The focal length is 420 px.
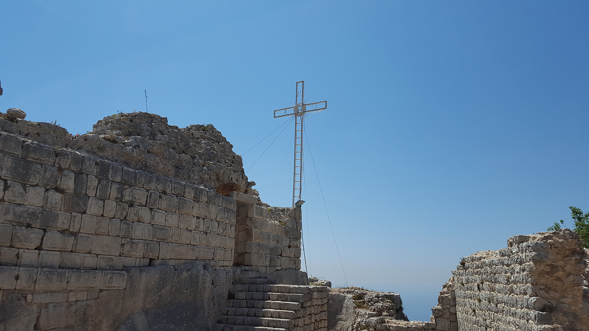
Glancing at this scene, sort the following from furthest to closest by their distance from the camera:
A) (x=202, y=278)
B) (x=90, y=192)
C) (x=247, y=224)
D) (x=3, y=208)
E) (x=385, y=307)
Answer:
(x=385, y=307) > (x=247, y=224) > (x=202, y=278) > (x=90, y=192) > (x=3, y=208)

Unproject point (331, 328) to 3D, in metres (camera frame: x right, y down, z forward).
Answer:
(1.24, 5.48, 13.94)

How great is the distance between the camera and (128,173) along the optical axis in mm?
8125

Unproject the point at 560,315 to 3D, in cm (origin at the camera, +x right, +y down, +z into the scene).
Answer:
(453, 256, 707)

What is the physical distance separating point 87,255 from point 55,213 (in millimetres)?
935

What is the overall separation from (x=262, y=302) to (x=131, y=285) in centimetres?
304

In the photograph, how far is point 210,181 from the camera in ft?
34.2

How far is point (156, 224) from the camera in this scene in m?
8.59

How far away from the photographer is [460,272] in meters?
12.3

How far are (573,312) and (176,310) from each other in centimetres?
736

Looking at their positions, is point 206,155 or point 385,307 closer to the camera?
point 206,155

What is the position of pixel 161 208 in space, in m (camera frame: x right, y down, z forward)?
(-2.79, 0.91, 8.77)

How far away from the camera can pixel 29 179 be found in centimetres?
653

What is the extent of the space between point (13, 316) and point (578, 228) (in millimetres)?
22238

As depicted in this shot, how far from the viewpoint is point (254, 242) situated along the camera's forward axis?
1125 centimetres

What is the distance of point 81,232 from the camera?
23.4 feet

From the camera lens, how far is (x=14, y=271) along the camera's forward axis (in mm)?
6141

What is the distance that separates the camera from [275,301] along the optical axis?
9.62 meters

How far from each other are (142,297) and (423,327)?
878cm

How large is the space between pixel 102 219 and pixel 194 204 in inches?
92.5

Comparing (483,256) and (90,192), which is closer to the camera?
(90,192)

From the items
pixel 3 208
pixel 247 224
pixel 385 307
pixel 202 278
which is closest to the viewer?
pixel 3 208

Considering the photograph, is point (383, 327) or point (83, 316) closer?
point (83, 316)
